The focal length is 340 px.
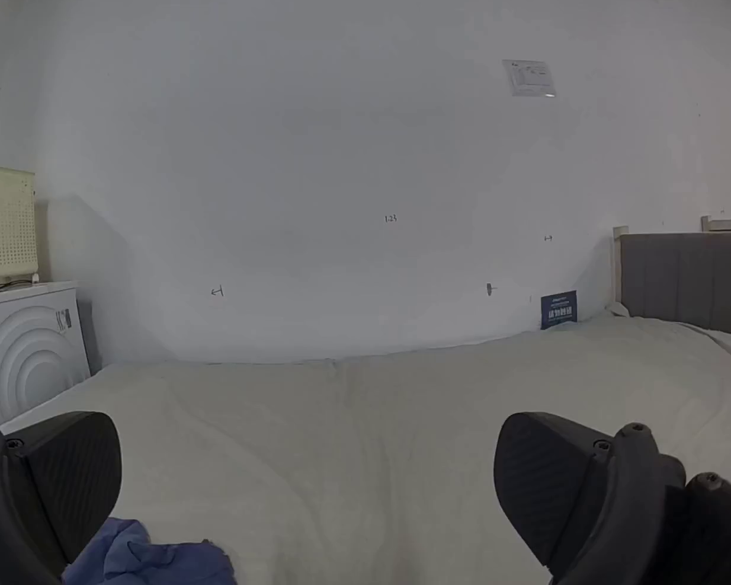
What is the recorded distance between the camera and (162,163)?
105.7 centimetres

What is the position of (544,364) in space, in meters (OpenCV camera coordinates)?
(0.508, 0.210, 0.873)

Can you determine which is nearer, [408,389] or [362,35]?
[408,389]

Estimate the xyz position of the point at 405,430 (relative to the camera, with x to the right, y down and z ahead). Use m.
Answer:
(0.087, 0.279, 0.654)

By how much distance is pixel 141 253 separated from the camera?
1.102 m

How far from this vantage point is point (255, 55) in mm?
1018

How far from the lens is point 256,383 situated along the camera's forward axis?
92.8 centimetres

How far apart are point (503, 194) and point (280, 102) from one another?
0.882 meters

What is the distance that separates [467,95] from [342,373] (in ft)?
3.519

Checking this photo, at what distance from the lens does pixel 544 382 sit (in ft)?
2.515

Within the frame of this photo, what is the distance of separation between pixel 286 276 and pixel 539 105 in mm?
1199

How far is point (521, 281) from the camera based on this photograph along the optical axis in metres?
1.200

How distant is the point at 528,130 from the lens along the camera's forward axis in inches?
44.29

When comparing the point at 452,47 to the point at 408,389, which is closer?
the point at 408,389

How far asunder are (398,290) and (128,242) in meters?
1.060

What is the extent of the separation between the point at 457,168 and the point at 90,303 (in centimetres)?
158.6

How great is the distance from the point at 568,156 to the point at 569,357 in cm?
79.4

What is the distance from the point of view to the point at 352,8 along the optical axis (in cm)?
101.1

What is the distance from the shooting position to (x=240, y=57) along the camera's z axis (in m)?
1.014

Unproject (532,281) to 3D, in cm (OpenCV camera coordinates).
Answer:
(63.9, -2.5, 120.3)
